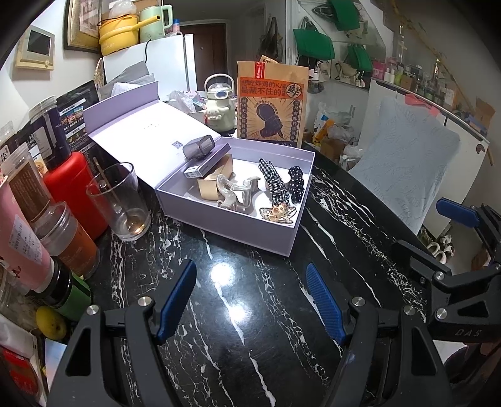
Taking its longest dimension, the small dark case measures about 2.4 inches.
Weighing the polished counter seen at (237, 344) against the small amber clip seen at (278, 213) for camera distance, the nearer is the polished counter.
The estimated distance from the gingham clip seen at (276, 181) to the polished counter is 9.6 inches.
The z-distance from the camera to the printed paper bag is 14.4 inches.
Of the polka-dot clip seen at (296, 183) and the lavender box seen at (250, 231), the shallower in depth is the lavender box.
